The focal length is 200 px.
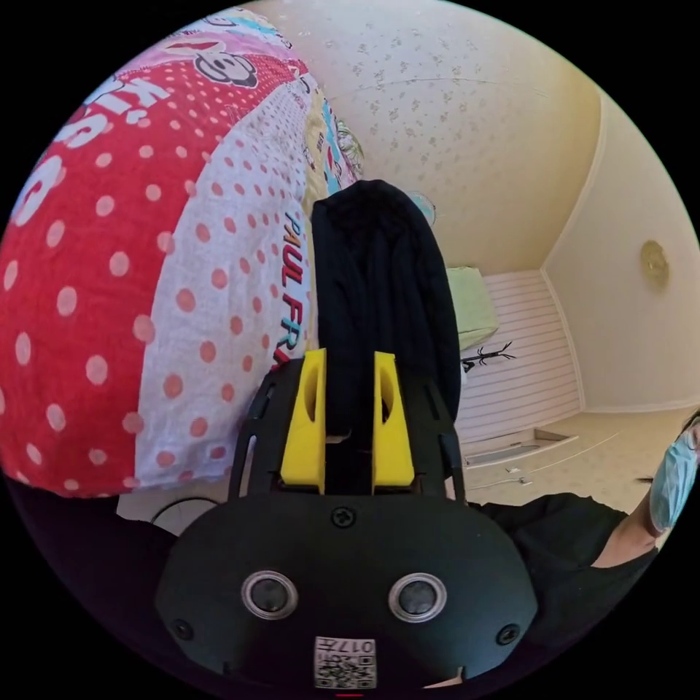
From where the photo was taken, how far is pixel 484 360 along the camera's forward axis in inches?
93.84

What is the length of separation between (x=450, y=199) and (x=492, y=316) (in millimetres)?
1464

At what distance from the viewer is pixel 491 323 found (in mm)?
2192

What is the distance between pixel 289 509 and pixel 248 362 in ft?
0.316

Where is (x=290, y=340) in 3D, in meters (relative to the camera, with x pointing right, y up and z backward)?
(-0.051, 0.014, -0.163)

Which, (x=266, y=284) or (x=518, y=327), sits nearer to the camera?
(x=266, y=284)

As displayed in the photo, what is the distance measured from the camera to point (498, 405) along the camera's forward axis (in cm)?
227.3

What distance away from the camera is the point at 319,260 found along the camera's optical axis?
0.222 m

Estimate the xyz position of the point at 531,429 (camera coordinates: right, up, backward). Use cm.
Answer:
(239.1, -94.3, -202.2)

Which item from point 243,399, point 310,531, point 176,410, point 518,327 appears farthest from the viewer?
point 518,327

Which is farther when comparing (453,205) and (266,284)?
(453,205)

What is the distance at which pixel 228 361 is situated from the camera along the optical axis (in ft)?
0.343

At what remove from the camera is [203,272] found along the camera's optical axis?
84mm

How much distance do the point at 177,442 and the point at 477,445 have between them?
302.6 centimetres

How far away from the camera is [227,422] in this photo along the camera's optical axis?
10.5 cm

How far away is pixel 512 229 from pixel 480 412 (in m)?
2.339

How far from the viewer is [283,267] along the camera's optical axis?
6.21 inches

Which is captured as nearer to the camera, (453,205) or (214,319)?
(214,319)

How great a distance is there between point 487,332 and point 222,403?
275.6cm

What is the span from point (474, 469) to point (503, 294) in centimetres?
233.1

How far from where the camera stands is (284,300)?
15.7cm

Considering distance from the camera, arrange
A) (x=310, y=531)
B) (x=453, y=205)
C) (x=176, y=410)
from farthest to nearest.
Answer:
(x=453, y=205) → (x=176, y=410) → (x=310, y=531)

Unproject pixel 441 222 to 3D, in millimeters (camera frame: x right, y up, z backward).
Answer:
(934, 1431, -1767)
